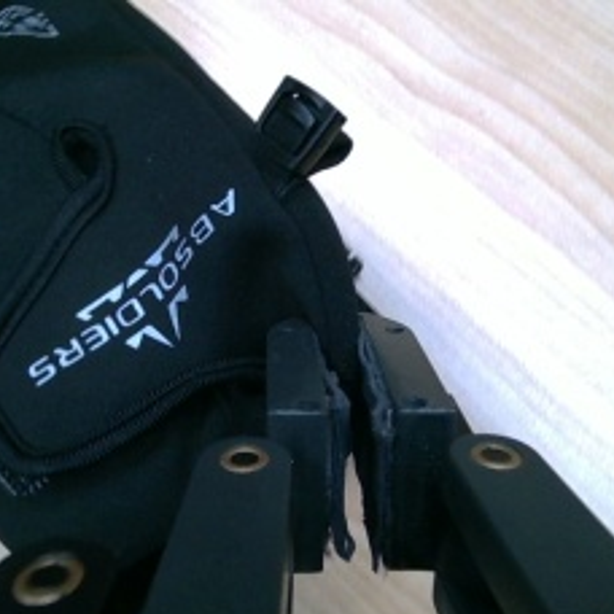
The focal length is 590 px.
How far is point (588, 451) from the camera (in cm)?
16.8
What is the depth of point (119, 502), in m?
0.092
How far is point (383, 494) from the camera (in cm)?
7.5
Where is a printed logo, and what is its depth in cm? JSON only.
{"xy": [130, 316], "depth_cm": 9.0}
